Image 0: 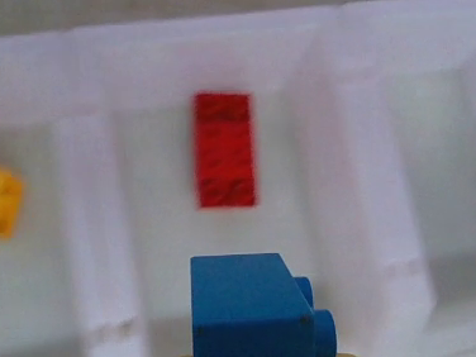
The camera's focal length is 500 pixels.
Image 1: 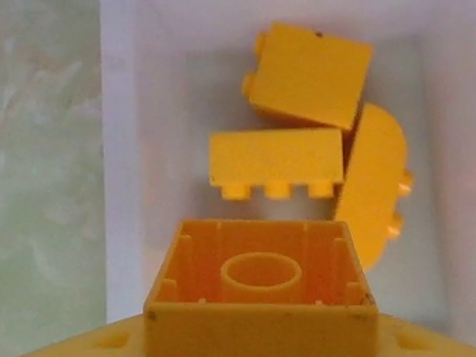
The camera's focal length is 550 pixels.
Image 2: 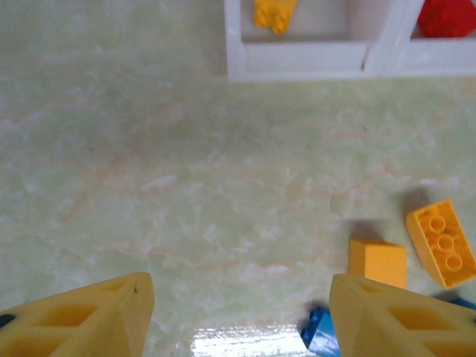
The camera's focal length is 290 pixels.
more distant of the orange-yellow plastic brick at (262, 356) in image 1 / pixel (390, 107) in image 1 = Pixel (390, 107) in image 1
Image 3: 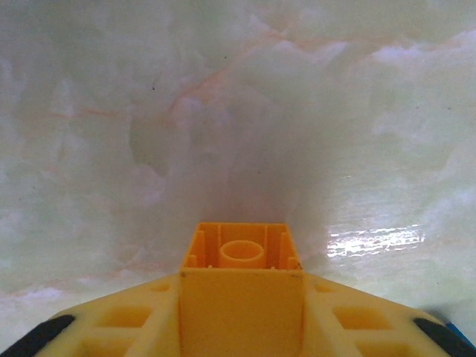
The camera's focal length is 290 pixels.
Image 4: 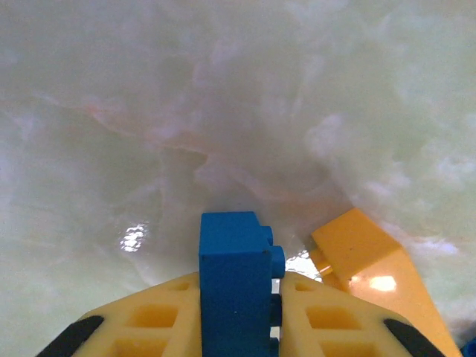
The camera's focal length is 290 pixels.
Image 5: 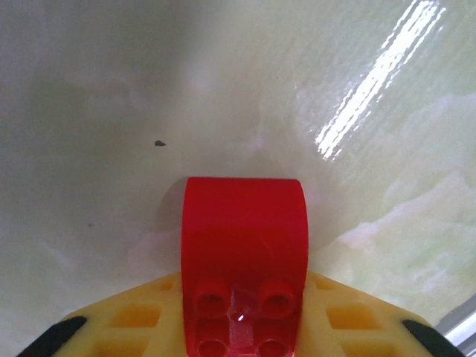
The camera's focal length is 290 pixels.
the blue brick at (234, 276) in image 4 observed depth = 7.6 centimetres
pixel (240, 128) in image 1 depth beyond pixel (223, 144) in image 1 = 3.1 centimetres
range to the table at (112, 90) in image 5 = 7.3 centimetres
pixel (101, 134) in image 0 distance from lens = 20.2 centimetres
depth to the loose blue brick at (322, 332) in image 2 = 22.6 centimetres
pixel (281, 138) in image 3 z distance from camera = 9.6 centimetres
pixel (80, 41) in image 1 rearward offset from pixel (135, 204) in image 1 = 8.7 centimetres
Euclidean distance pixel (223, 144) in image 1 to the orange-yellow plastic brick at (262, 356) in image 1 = 13.2 centimetres
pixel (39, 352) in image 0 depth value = 25.1 centimetres
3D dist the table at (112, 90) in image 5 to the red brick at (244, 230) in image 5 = 4.8 centimetres
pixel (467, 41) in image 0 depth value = 27.5 centimetres
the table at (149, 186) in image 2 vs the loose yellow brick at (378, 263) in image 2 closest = The loose yellow brick
